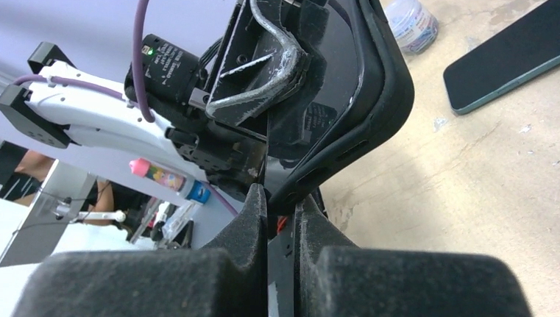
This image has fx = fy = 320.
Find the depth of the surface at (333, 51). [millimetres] 118 mm
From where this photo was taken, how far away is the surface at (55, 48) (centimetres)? 38.2 cm
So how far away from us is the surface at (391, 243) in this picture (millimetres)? 321 mm
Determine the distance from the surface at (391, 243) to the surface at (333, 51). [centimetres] 25.6 cm
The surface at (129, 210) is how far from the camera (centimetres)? 170.9 cm
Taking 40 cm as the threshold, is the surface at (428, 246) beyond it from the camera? no
